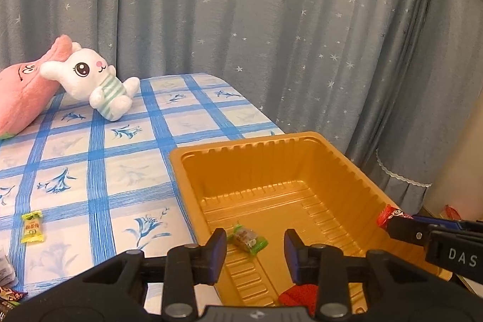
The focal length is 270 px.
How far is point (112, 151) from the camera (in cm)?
37.1
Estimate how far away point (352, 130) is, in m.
1.13
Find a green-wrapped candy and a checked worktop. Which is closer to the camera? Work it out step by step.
Green-wrapped candy: at (248, 239), depth ~ 27.1 cm
Checked worktop: at (97, 158), depth ~ 35.3 cm
Compare the depths: 27.1 < 35.3
Closer to the camera: green-wrapped candy
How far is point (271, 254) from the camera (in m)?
0.28
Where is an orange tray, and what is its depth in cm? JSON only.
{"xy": [263, 155], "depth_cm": 34.9}
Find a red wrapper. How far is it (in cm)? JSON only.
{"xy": [297, 296], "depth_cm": 22.5}
